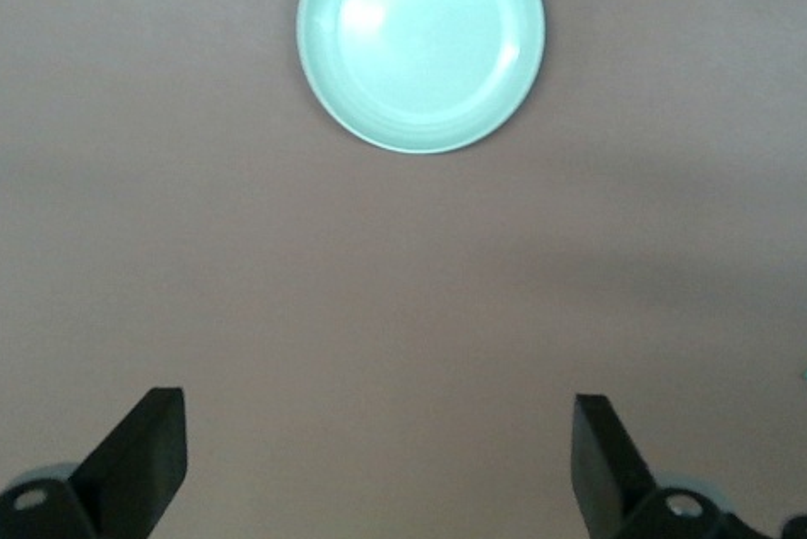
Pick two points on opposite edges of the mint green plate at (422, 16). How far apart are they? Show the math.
Physical size ≈ 20.0 cm
Edges: (298, 28), (542, 28)
Size in the image = 542 - 298 = 244 px
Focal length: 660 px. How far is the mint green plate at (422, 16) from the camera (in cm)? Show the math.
Depth = focal length * physical size / size in the image = 660 * 20.0 / 244 = 54.1 cm
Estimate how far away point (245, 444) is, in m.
0.629
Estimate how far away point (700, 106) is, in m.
0.567
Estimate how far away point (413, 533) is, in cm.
64.2
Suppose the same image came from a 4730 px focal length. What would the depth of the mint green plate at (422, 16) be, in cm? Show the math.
Depth = focal length * physical size / size in the image = 4730 * 20.0 / 244 = 387.7 cm
